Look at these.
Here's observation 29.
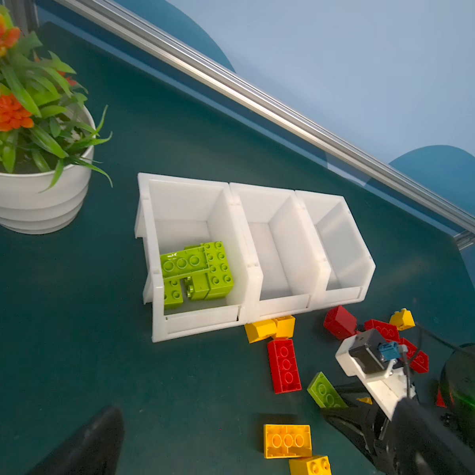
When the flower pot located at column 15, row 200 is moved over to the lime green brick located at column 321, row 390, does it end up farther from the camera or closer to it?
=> Farther.
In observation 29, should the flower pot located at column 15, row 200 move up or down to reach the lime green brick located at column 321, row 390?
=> Down.
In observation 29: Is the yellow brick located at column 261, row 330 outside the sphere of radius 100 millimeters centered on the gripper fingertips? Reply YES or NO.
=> YES.
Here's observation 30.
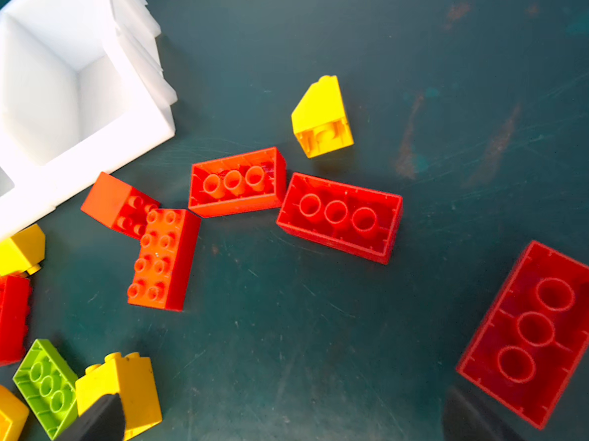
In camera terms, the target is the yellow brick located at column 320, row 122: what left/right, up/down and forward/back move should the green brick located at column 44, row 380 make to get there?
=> Right by 193 millimeters, up by 163 millimeters, back by 43 millimeters.
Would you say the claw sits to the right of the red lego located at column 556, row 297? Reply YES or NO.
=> NO.
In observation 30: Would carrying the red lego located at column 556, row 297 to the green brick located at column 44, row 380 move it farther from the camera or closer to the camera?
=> Farther.
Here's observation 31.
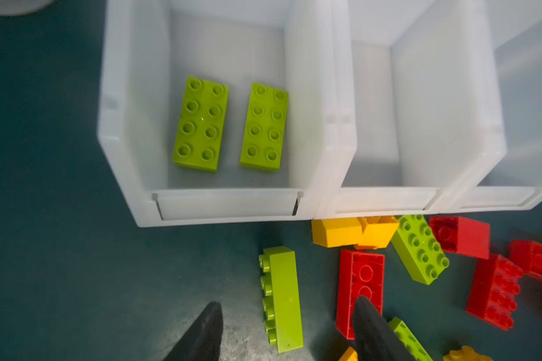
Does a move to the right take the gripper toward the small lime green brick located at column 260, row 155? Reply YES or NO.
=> NO.
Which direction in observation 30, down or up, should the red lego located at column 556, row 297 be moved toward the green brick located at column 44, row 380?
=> Down.
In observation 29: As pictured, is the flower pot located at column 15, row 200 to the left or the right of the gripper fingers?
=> Left.
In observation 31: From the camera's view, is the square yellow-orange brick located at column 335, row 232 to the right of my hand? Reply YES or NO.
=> YES.
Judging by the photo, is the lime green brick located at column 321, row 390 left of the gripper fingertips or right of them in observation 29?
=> Right.
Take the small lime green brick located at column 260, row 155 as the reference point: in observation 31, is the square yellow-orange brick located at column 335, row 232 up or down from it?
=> Down.
